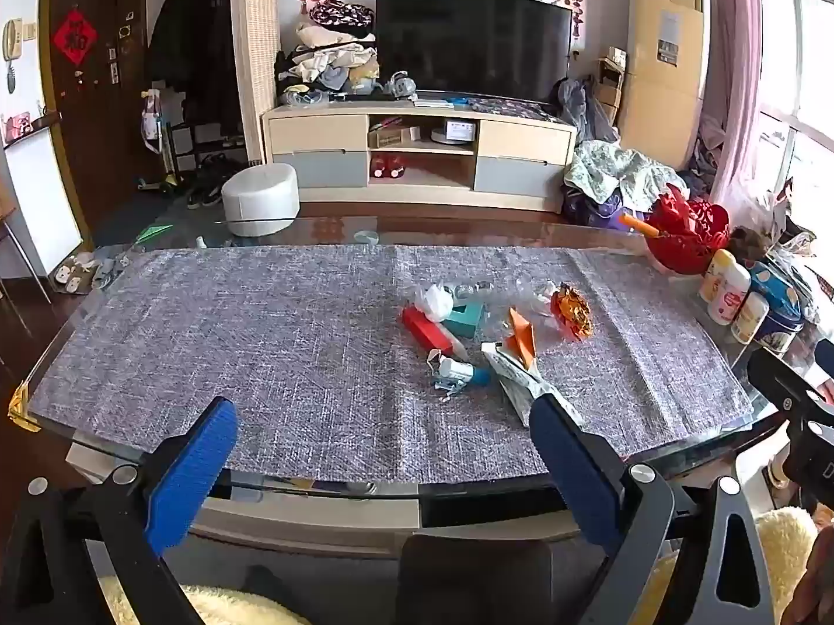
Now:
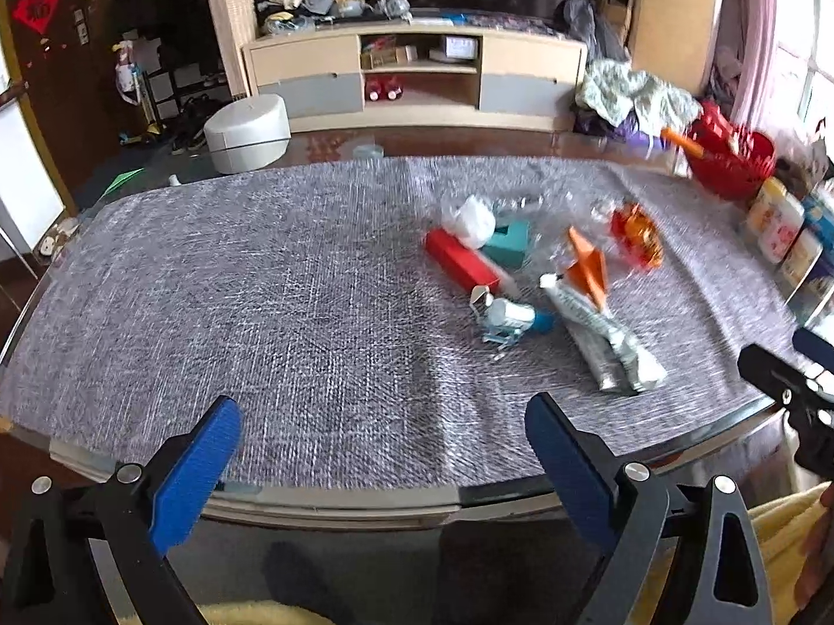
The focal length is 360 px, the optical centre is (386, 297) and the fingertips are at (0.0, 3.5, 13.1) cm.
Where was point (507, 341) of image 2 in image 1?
[453, 389]
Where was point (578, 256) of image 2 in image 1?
[515, 329]
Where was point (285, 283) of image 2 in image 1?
[295, 339]
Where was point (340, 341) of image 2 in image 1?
[334, 382]
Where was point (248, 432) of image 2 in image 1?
[263, 438]
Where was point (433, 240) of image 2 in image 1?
[407, 315]
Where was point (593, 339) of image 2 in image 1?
[519, 391]
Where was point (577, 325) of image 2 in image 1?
[507, 379]
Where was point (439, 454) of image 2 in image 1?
[396, 460]
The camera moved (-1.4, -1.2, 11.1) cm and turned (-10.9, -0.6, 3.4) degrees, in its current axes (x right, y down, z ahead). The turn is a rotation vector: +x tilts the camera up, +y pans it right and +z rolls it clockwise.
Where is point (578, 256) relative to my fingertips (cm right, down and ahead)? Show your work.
Match in image 1: (515, 329)
Lens distortion: too large to triangulate
Estimated depth ≈ 26.4 cm
Right of the camera ≈ 15.8 cm
Down from the camera ≈ -3.3 cm
Offset = (right, down, depth) - fingertips = (15.8, -3.3, 26.4) - (0.0, 3.5, 13.1) = (15.8, -6.8, 13.3) cm
Would the fingertips close on that exact spot? no
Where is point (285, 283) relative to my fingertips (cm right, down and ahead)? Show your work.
Match in image 1: (295, 339)
Lens distortion: small
Without the rotation = (295, 339) rotated by (10.9, 0.6, -3.4) degrees = (300, 275)
Parallax in x = 300 - 285 = 15 px
Pixels from centre = 300 - 386 = -86 px
Depth = (focal length · move right - pixels from centre · move ahead) / parallax = (360 · (-1.4) - (-86) · 11.1) / 15 = (-504 - (-954.6)) / 15 = 450.6 / 15 = 30.0 cm
Right of the camera ≈ -8.7 cm
Down from the camera ≈ -1.2 cm
Offset = (right, down, depth) - fingertips = (-8.7, -1.2, 30.0) - (0.0, 3.5, 13.1) = (-8.7, -4.7, 16.9) cm
Would the fingertips close on that exact spot? no
